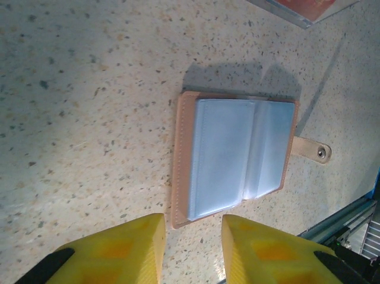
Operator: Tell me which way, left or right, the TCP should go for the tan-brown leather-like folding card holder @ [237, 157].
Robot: right
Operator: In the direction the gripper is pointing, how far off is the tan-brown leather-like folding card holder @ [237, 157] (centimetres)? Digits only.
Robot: 10.2
